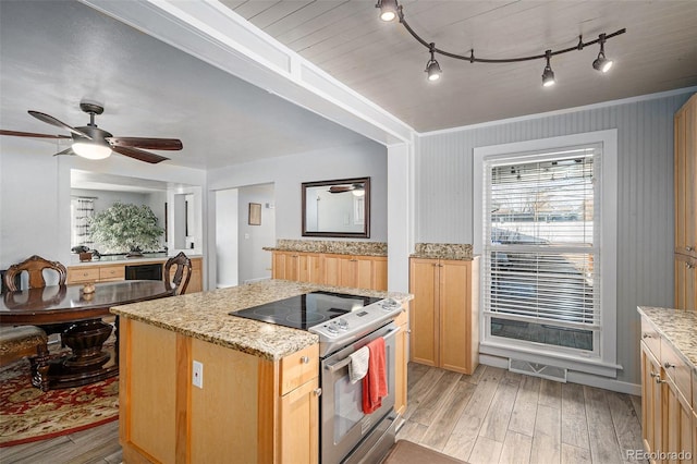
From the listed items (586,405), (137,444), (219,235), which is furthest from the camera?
(219,235)

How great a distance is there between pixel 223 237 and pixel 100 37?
6041mm

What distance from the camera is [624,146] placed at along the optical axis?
279 cm

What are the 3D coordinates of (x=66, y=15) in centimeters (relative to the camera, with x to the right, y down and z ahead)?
(-149, -114, 173)

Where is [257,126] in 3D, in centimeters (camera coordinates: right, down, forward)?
(-101, -117, 365)

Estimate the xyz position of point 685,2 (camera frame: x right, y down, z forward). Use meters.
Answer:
(1.62, -1.10, 1.58)

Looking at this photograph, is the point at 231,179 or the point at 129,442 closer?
the point at 129,442

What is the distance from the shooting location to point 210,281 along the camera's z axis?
21.0 ft

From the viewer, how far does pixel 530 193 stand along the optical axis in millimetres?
3297

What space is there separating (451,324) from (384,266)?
0.96 meters

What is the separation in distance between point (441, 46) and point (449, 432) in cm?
255

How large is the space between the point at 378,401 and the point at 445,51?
2111mm

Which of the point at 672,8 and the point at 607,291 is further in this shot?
the point at 607,291

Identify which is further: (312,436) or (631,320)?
(631,320)

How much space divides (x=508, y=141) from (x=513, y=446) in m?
2.64

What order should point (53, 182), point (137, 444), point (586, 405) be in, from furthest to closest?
point (53, 182), point (586, 405), point (137, 444)

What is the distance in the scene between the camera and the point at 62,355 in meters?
3.53

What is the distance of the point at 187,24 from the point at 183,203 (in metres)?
6.04

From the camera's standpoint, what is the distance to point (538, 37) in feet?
6.07

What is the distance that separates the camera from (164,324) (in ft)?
5.35

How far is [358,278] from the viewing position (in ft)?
13.0

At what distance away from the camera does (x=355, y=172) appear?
4.33 meters

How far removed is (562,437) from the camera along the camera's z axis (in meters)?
2.26
